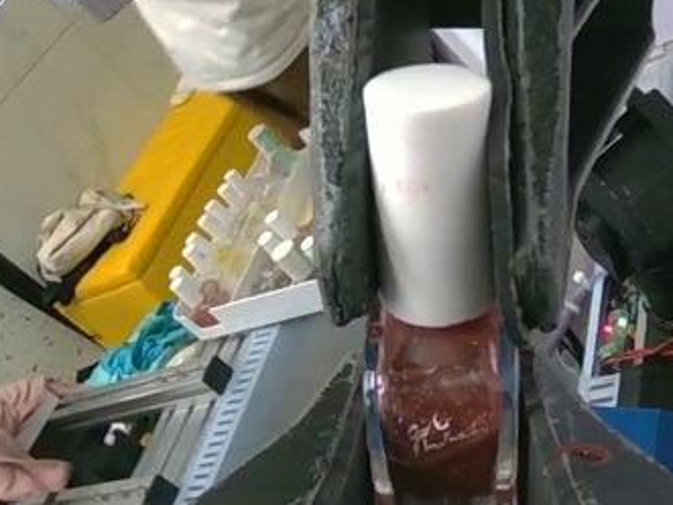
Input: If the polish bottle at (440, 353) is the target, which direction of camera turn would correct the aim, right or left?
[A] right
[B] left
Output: A
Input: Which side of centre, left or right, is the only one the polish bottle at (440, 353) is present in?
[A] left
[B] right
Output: B
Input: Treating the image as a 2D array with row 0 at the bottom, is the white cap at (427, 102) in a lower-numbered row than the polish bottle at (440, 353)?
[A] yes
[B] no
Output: B
